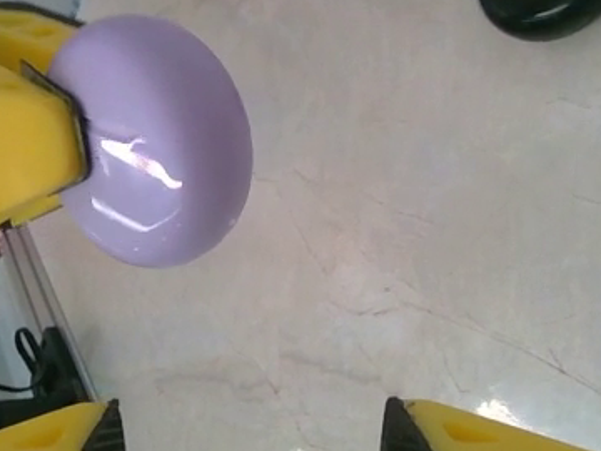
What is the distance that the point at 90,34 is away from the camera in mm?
114

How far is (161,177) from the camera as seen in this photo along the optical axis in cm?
11.2

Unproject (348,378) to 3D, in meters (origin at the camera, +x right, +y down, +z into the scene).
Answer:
(0.020, 0.065, 0.288)

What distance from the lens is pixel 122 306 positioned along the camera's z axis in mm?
466

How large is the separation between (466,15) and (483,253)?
0.089 m

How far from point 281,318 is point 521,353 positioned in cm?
12.9

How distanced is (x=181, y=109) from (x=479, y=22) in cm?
16.9

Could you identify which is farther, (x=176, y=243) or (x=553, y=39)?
(x=553, y=39)

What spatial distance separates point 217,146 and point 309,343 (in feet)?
0.676

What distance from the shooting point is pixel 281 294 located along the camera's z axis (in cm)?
32.6

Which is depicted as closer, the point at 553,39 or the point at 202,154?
the point at 202,154

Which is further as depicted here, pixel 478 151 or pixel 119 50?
pixel 478 151

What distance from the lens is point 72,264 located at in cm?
55.2

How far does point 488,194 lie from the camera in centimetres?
23.9

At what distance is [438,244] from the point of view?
0.833 feet

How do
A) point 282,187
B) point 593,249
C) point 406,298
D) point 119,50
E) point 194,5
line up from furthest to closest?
point 194,5, point 282,187, point 406,298, point 593,249, point 119,50

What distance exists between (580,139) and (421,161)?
0.209 ft

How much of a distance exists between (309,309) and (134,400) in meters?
0.193

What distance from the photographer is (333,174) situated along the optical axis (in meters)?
0.302

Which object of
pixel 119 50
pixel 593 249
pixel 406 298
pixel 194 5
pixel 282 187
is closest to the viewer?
pixel 119 50

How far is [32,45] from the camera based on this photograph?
0.480 feet

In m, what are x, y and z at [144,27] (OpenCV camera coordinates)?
(-0.028, -0.036, 0.114)

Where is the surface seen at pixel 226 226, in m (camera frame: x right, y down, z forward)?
(-0.014, 0.000, 0.122)
